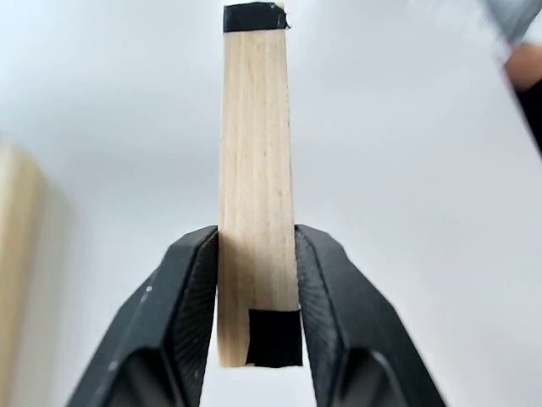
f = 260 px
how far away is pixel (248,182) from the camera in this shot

Close to 10cm.

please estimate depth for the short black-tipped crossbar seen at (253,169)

Close to 10cm.

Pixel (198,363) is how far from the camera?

About 7cm.

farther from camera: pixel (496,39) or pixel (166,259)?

I think pixel (496,39).

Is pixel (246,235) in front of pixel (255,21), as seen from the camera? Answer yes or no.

yes

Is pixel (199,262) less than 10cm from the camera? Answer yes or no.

yes

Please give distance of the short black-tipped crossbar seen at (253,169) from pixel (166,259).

Somewhere around 5cm.

